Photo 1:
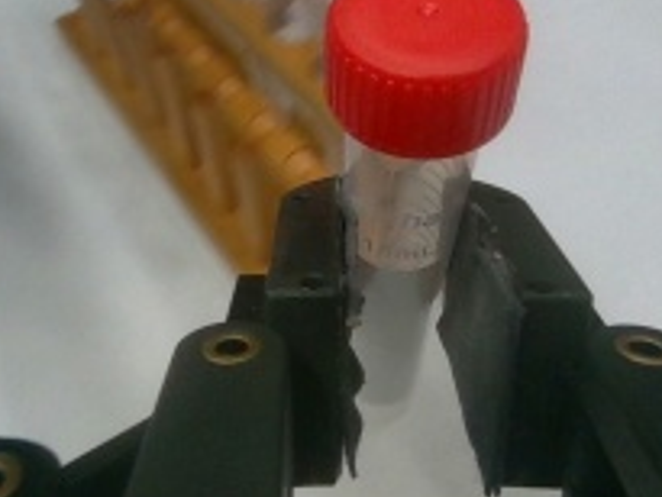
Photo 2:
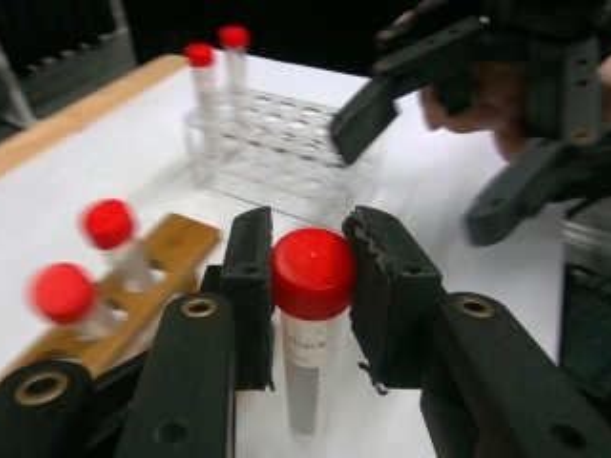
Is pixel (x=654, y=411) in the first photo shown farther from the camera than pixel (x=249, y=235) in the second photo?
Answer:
no
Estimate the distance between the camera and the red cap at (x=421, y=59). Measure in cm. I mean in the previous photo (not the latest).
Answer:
~5.7cm
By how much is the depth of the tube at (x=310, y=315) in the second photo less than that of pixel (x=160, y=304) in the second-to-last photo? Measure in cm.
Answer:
18.4cm
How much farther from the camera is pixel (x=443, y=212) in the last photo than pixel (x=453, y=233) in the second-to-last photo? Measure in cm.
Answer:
28.9cm
